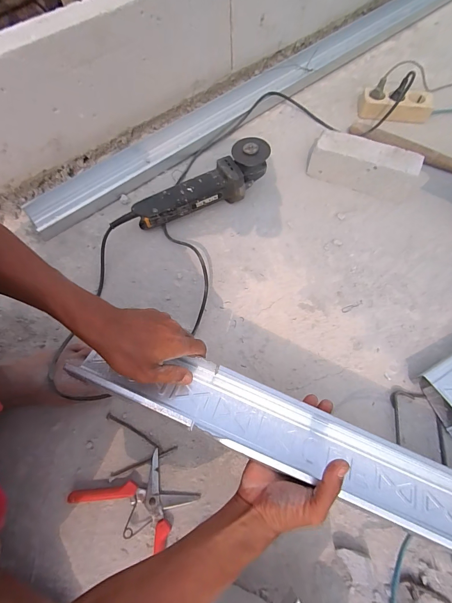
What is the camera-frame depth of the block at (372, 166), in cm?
60.7
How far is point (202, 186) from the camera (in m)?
0.54
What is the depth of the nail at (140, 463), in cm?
42.6
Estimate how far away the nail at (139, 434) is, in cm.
44.4
